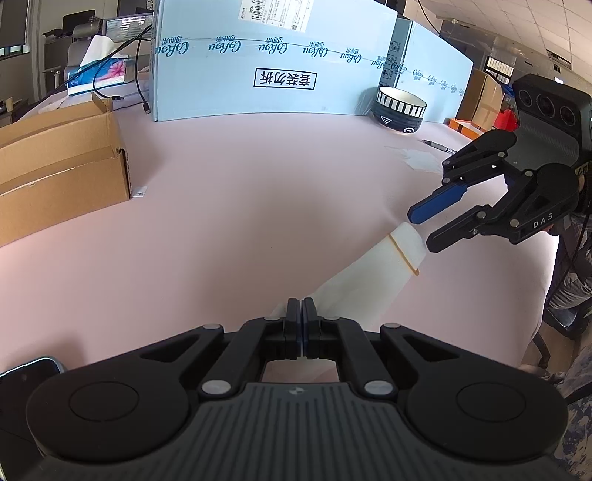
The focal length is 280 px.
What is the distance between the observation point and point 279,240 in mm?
220

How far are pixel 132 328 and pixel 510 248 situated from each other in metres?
0.404

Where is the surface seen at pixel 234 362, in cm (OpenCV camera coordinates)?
(-1.8, 3.4, 7.2)

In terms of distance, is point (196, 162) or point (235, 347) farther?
point (196, 162)

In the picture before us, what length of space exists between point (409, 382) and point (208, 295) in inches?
5.33

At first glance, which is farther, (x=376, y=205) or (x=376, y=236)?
(x=376, y=205)

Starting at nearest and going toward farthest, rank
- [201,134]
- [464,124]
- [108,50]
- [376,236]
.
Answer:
[376,236], [201,134], [108,50], [464,124]

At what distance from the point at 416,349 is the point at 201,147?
0.335 meters

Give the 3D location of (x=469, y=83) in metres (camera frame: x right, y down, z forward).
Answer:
(0.760, -0.693, 0.896)

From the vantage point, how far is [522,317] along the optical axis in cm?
19.8

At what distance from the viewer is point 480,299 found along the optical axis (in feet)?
0.682

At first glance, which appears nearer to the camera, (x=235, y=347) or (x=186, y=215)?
(x=235, y=347)

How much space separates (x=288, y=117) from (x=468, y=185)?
359 millimetres

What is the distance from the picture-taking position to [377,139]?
0.470 meters

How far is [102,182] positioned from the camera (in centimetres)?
19.3

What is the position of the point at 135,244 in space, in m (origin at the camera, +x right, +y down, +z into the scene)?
(-0.123, 0.002, 0.187)

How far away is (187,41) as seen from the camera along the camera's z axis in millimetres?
317

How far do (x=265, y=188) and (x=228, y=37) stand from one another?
0.290 m

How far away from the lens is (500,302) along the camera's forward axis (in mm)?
208

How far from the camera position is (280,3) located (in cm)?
33.5

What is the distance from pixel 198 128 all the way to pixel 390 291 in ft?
1.157

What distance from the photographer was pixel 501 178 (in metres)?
0.507

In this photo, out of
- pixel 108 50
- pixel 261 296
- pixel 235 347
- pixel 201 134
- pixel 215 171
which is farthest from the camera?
pixel 108 50
